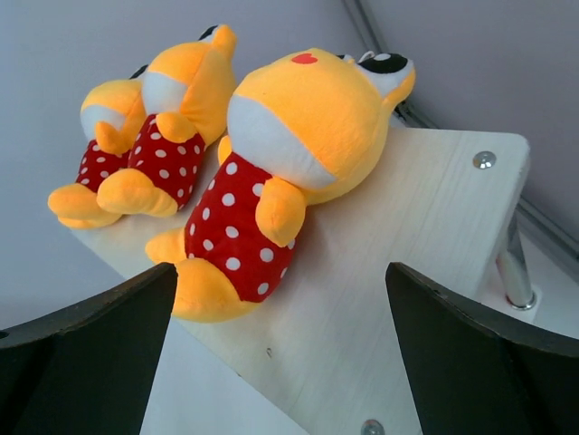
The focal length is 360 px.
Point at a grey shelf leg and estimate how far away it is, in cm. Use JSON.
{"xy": [511, 265], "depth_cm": 33.6}
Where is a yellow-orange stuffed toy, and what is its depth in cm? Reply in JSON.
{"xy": [308, 115], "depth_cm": 18.2}
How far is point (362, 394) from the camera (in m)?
0.18
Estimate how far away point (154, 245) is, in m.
0.24
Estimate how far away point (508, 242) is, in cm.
28.9
